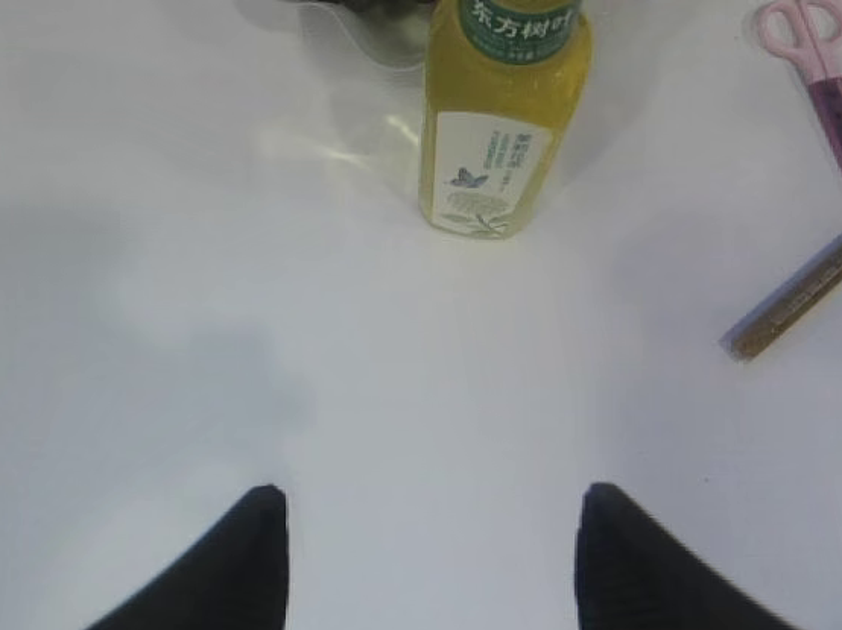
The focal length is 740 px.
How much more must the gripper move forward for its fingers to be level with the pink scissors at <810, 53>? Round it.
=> 34 cm.
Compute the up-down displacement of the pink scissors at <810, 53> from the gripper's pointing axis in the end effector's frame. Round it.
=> Up: 7 cm.
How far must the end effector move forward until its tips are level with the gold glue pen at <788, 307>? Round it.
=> 26 cm.
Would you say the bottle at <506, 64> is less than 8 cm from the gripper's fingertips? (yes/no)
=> No.
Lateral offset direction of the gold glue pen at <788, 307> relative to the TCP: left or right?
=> Right.
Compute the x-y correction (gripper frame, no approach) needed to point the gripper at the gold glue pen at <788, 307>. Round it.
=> Right: 18 cm, down: 5 cm.
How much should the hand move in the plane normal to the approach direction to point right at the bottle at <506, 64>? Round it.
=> Right: 3 cm, up: 7 cm.
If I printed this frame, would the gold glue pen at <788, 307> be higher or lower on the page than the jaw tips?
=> Higher.
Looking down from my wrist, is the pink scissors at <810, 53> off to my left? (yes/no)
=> No.
